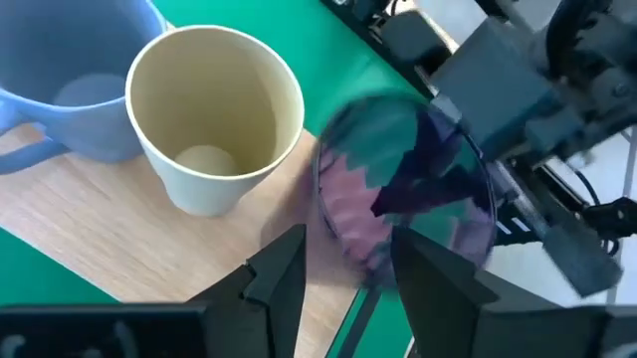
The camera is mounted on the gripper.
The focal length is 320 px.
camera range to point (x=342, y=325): 274 mm
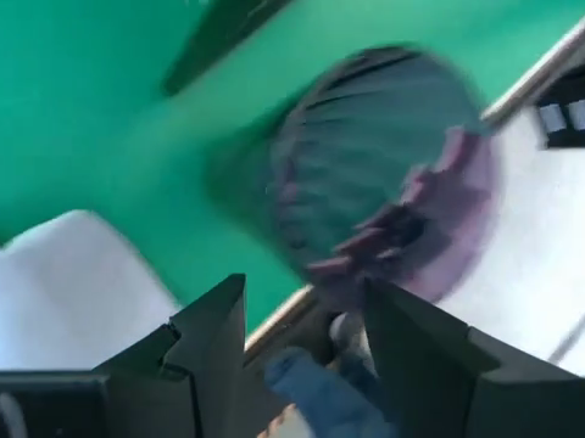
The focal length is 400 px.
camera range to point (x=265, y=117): 280 mm
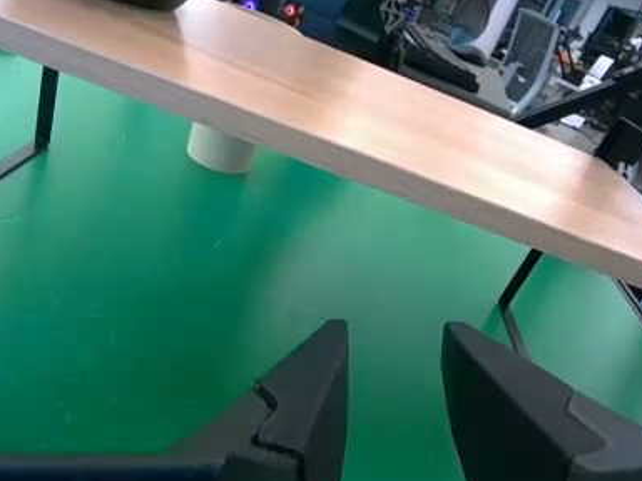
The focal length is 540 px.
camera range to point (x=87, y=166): 460 mm
